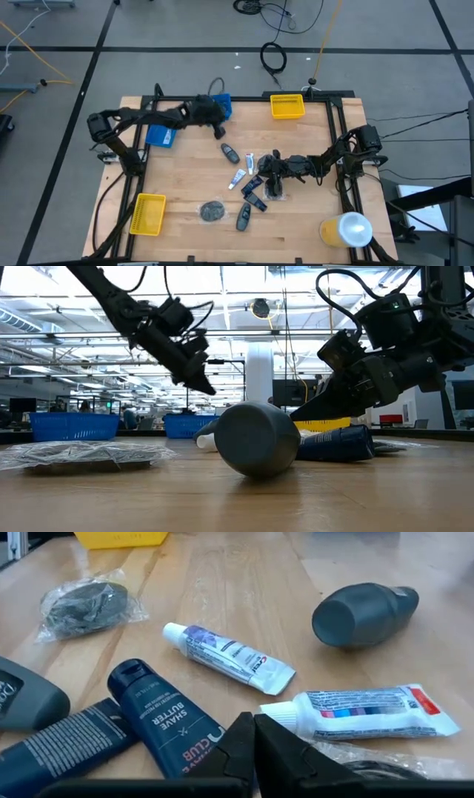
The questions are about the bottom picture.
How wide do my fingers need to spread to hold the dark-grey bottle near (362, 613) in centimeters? 4 cm.
